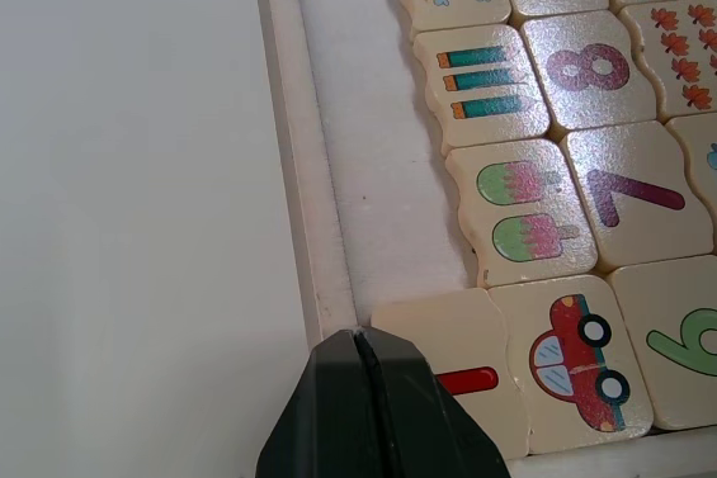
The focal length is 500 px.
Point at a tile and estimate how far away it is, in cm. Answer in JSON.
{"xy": [520, 214], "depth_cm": 11.6}
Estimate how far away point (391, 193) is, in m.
0.12
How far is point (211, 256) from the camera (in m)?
0.12
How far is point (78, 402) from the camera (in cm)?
10.9
